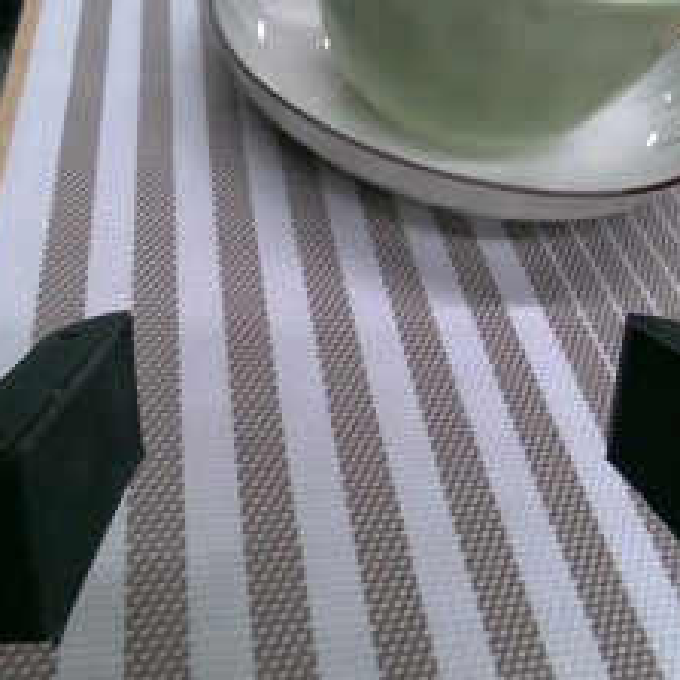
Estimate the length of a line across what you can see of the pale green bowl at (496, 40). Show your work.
Real size ~ 9.3 cm
Edges: (332, 51), (666, 51)
Apparent size = 666 - 332 = 334 px
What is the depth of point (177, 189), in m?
0.195
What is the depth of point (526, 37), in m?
0.160
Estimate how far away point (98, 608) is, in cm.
11.9
